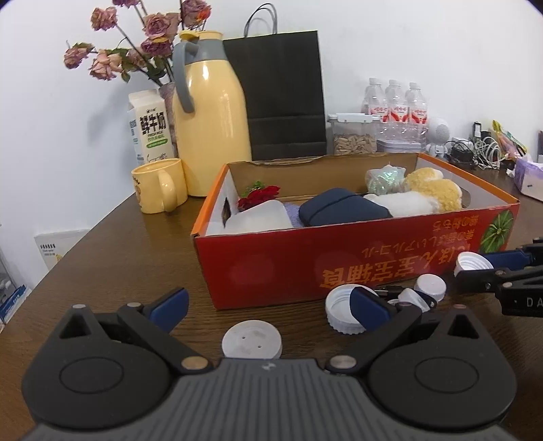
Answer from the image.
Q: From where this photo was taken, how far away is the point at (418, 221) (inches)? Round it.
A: 7 in or so.
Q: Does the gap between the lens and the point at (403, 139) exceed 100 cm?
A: no
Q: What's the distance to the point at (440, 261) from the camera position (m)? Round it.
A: Around 0.19 m.
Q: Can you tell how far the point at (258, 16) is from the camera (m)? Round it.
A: 0.50 m, roughly.
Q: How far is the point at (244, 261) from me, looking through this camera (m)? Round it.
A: It's about 0.17 m away.
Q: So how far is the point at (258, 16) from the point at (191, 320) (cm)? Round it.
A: About 70 cm.
